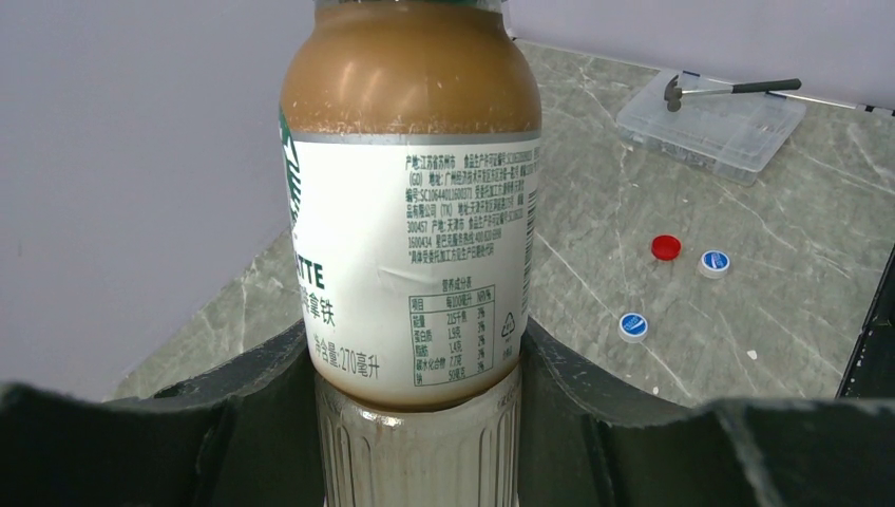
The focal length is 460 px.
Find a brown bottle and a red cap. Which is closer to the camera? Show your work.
Brown bottle: at (412, 100), depth ≈ 7.2 cm
Red cap: at (666, 243), depth ≈ 55.7 cm
Depths: 7.2 < 55.7
Answer: brown bottle
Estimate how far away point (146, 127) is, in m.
0.533
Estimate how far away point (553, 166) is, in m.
0.685
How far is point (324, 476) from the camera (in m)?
0.116
